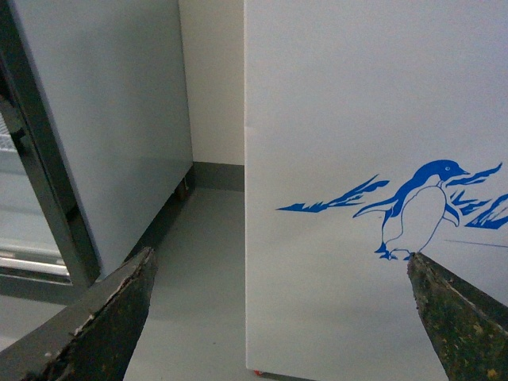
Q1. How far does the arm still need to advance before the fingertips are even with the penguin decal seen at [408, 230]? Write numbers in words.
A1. nineteen centimetres

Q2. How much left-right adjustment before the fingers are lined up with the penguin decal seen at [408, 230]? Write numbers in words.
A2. fifteen centimetres right

